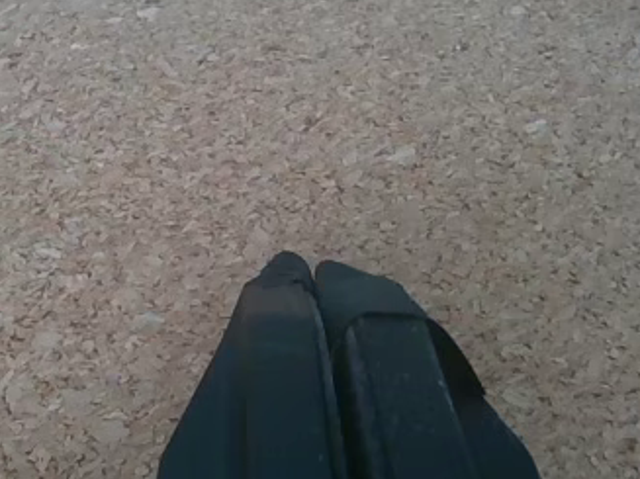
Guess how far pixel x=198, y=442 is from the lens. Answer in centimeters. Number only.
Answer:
7.1
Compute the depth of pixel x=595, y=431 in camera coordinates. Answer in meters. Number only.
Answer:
0.099
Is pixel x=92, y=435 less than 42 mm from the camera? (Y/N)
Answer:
N.
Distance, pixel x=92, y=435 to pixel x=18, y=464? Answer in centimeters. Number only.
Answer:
0.9
